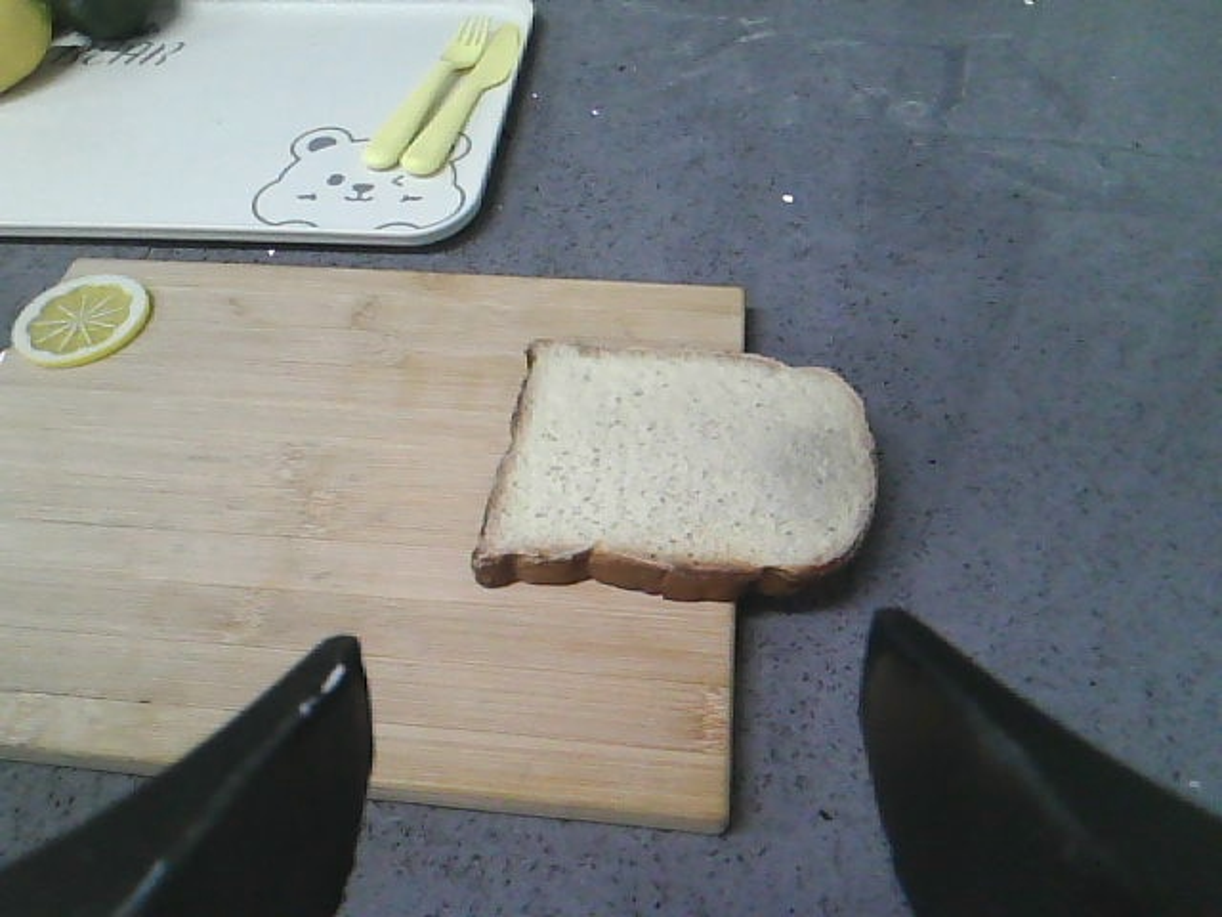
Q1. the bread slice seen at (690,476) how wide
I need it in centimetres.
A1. About 13.5 cm

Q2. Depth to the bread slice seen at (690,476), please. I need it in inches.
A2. About 13.4 in

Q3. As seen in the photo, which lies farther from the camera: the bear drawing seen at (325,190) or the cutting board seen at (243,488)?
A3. The bear drawing

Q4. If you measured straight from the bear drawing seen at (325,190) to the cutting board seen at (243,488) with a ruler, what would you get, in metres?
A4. About 0.215 m

